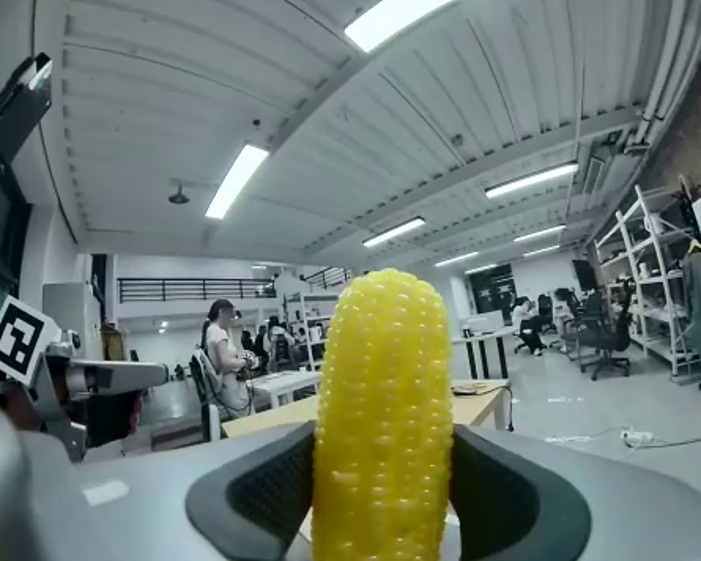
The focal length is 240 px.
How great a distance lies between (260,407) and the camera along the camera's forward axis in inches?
130.32

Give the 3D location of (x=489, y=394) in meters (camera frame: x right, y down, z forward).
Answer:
(0.535, 0.444, 0.761)

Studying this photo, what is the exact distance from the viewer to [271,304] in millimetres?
5441

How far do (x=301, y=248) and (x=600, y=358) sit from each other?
5.15 meters

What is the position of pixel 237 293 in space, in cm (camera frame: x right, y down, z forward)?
(-267.7, 27.8, 545.6)

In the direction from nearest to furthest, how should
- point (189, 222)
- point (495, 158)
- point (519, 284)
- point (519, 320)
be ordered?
point (495, 158) → point (189, 222) → point (519, 320) → point (519, 284)

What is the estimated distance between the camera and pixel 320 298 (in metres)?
4.45

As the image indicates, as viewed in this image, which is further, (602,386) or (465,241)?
(465,241)

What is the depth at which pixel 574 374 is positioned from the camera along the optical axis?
79.29 inches

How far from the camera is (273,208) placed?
3116 mm

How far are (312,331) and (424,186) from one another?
2.83 m

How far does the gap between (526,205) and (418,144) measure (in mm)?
2683

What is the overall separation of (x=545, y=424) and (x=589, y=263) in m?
4.11

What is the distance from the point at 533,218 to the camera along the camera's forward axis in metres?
3.93

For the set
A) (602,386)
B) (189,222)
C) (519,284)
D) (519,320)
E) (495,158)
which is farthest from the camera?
(519,284)

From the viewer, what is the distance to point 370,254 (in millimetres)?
4933

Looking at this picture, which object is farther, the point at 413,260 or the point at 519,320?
the point at 413,260

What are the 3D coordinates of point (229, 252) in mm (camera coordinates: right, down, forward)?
(-1968, -465, 3751)

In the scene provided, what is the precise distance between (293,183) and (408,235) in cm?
267.4

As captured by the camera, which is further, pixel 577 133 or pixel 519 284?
pixel 519 284

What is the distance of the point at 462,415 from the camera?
66.4 centimetres

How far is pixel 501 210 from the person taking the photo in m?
3.77

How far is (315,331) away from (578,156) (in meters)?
4.78
